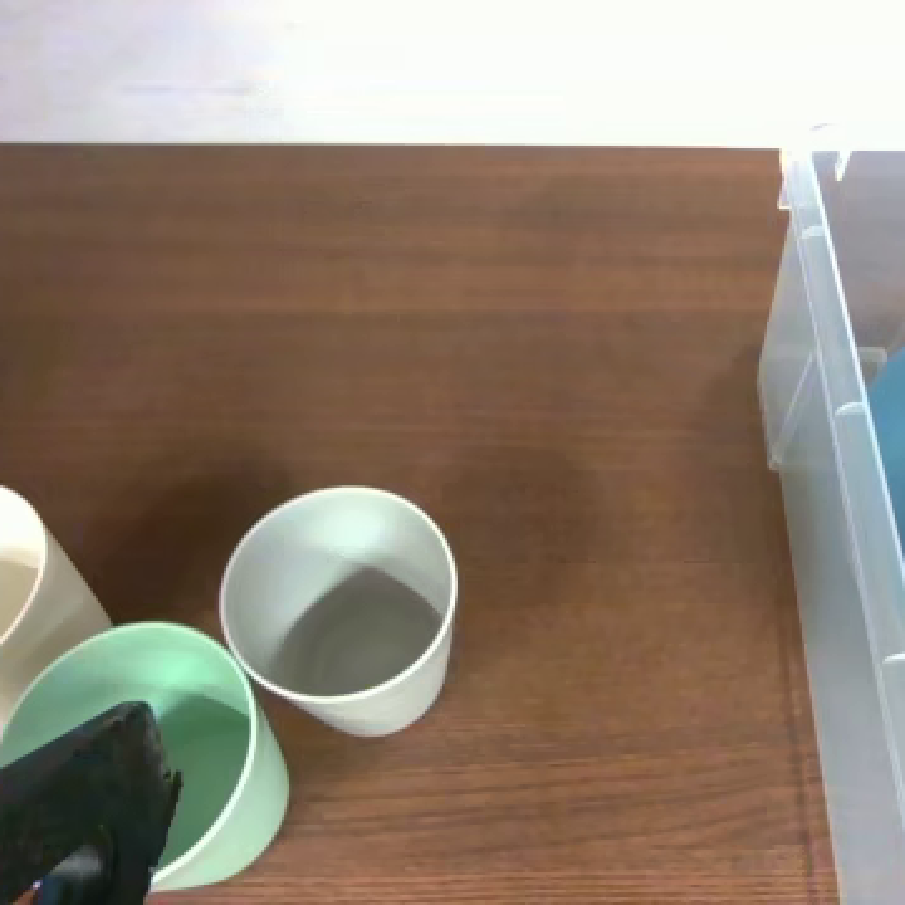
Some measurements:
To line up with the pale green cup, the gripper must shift left.
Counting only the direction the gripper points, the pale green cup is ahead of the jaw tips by 0.144 m.
